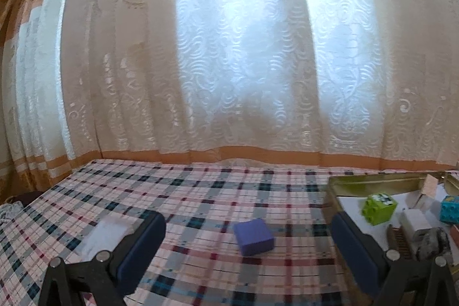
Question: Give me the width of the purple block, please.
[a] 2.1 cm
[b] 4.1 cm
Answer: b

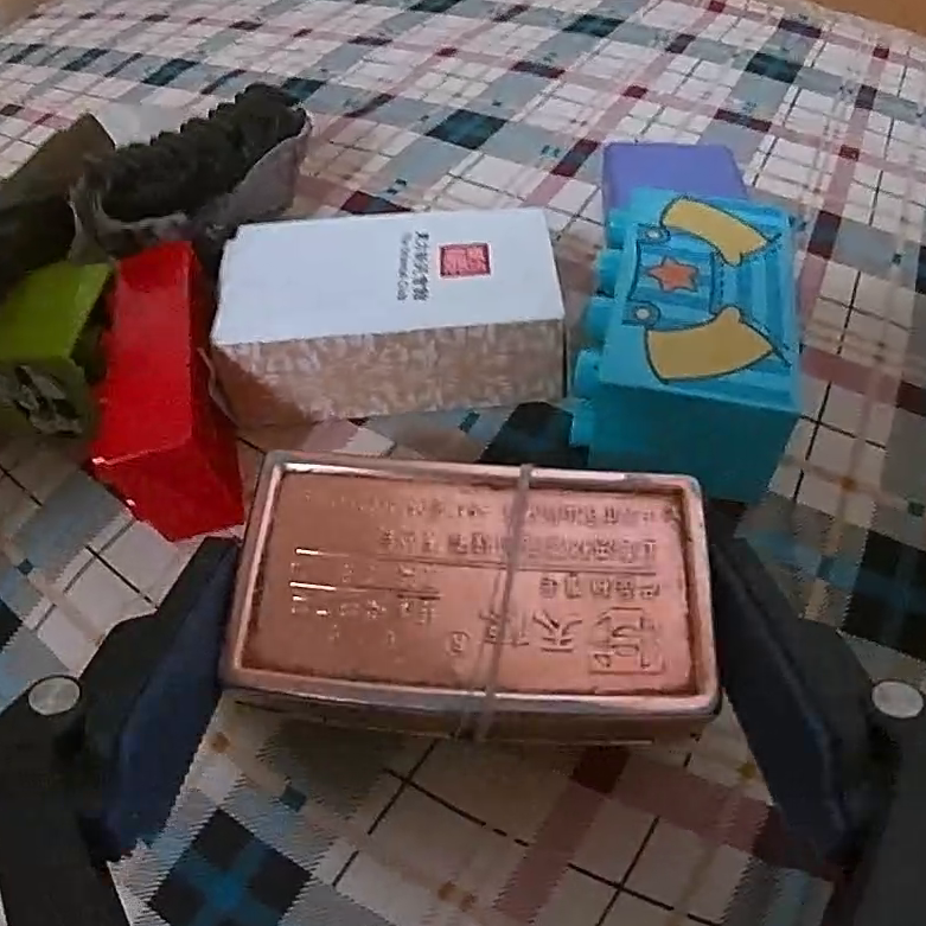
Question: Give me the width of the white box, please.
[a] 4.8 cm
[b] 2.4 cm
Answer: a

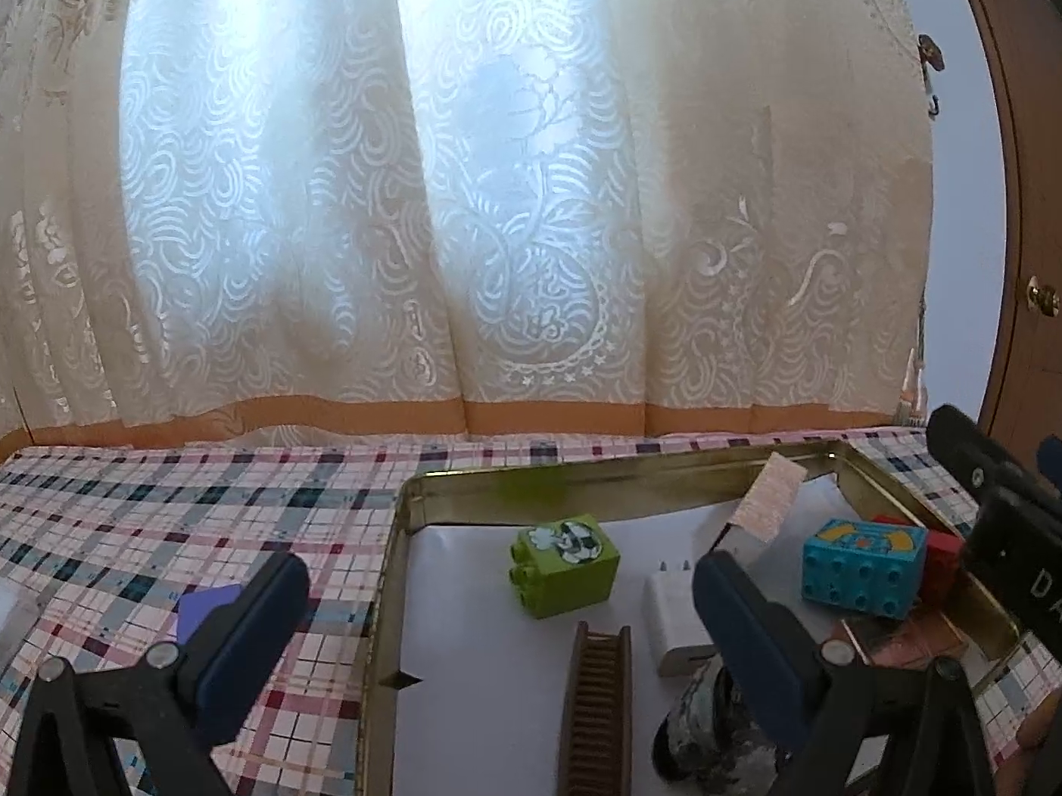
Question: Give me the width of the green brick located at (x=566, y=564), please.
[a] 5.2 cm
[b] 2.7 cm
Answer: a

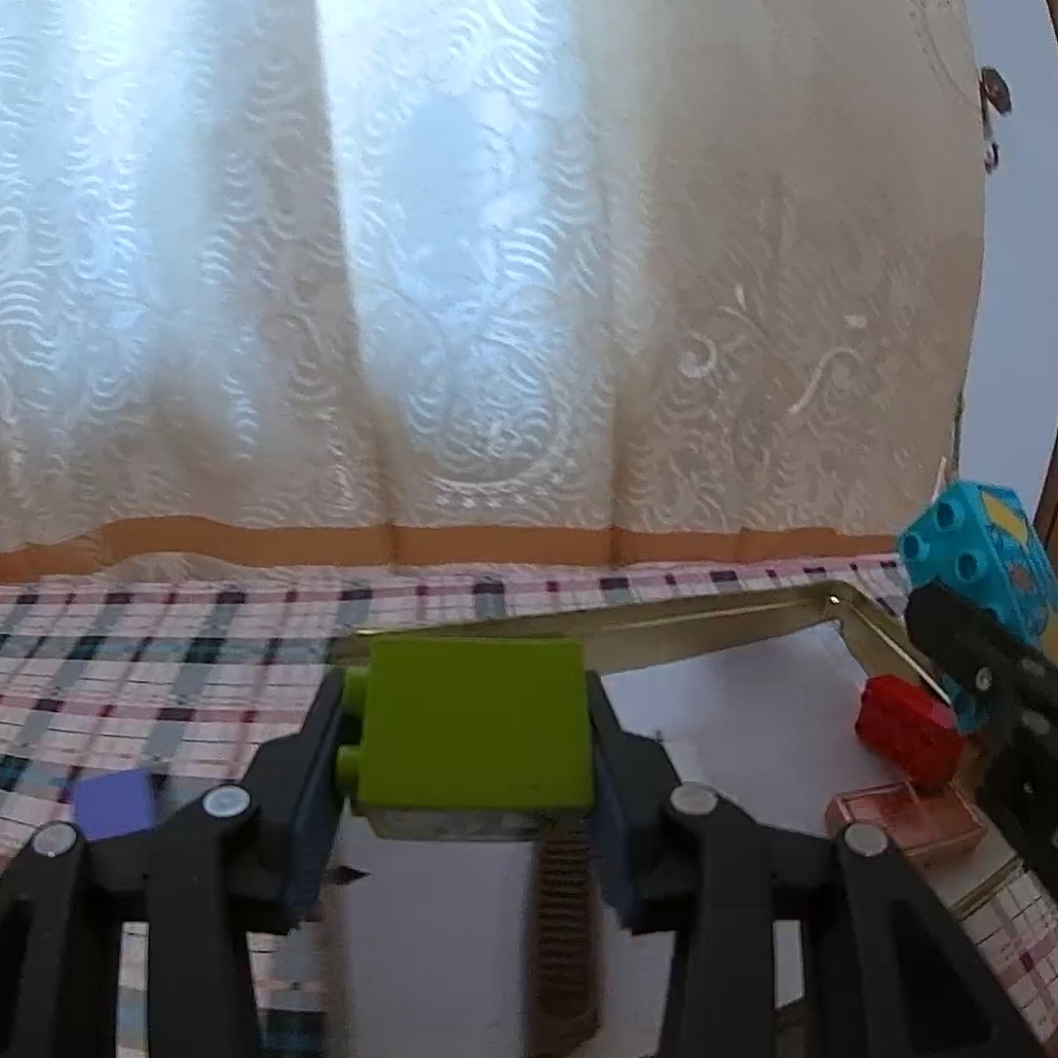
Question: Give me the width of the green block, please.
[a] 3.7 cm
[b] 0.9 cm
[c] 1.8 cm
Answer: a

